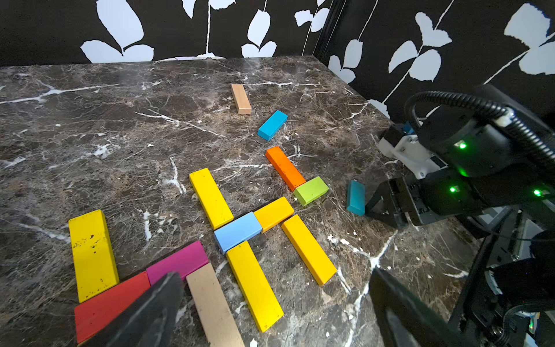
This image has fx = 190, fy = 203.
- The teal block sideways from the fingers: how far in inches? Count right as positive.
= 6.1
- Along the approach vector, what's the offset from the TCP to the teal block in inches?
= 9.3
